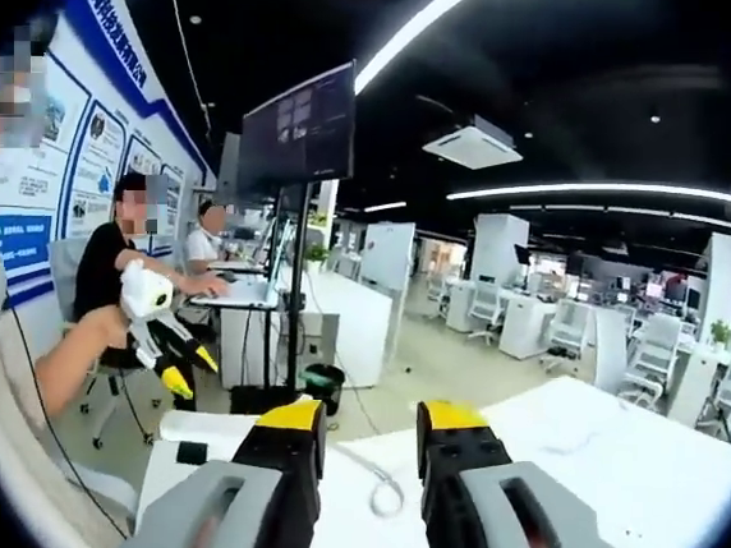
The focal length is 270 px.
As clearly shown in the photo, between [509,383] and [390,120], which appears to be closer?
[509,383]

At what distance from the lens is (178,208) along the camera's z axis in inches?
132.32

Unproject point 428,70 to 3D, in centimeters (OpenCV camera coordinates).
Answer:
(55.7, -184.5, 187.4)

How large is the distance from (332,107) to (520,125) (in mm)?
2726

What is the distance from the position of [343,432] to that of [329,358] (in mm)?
609

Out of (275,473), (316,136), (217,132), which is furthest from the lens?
(217,132)

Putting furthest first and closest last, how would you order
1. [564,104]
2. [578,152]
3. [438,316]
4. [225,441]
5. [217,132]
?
[438,316], [217,132], [578,152], [564,104], [225,441]

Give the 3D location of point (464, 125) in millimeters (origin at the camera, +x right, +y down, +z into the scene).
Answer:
(1021, -1557, 2369)

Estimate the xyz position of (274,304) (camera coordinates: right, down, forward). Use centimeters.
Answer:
(-27.0, 8.9, 76.0)

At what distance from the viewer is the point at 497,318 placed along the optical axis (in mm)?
3357

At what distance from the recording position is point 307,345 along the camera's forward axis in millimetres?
1955

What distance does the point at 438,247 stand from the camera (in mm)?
4978

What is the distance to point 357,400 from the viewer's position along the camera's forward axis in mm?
1790

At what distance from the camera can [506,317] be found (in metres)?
3.172

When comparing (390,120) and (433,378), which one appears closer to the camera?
(433,378)

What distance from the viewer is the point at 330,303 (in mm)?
1853

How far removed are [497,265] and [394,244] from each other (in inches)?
138.00

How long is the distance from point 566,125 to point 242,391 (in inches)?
149.46

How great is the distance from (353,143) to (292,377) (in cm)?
84.0

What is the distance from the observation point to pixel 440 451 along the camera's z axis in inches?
2.75

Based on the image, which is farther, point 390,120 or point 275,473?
point 390,120

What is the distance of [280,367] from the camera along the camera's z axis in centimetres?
173.6

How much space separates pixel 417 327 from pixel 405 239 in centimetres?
211.2
